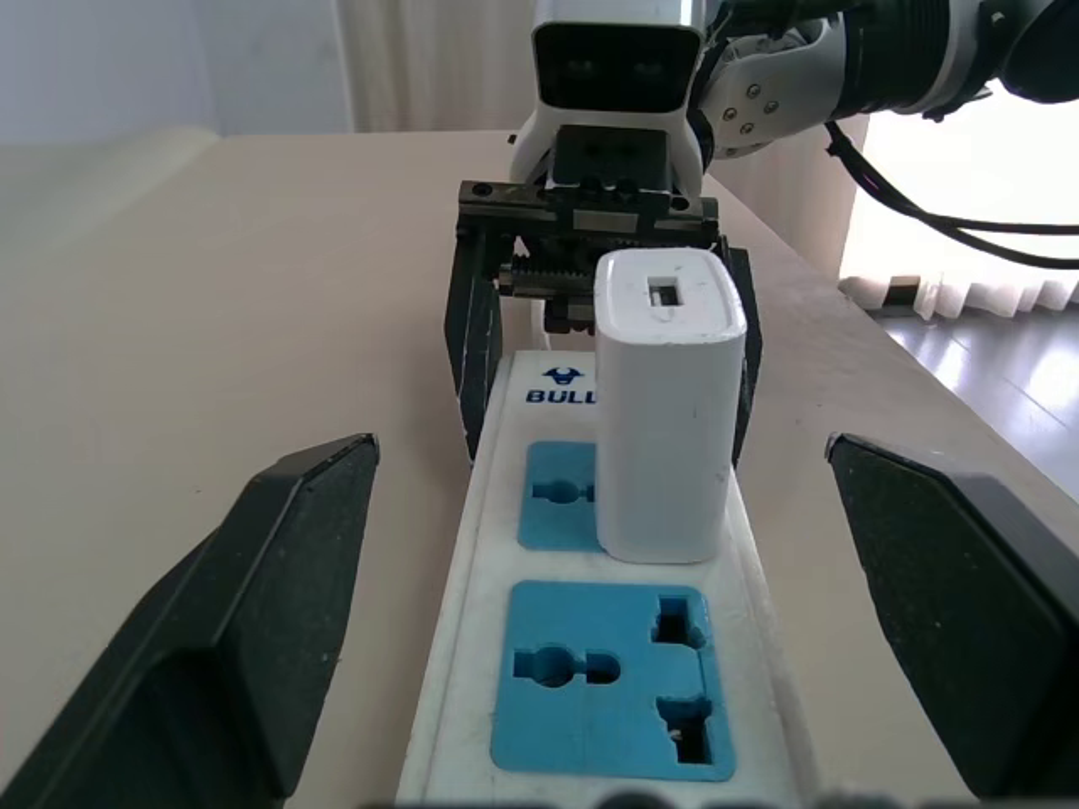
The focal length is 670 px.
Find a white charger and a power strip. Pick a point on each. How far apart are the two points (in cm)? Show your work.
White charger: pixel (670, 407), depth ≈ 11.2 cm
Power strip: pixel (611, 676), depth ≈ 11.3 cm
Gap in the image plane ≈ 4.7 cm
Depth gap = 11.3 - 11.2 = 0.1 cm
Total distance = √(gap in the image plane² + depth gap²) = √(4.7² + 0.1²) = 4.7 cm
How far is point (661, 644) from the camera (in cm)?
11.4
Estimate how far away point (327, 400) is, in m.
0.247
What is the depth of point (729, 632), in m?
0.117
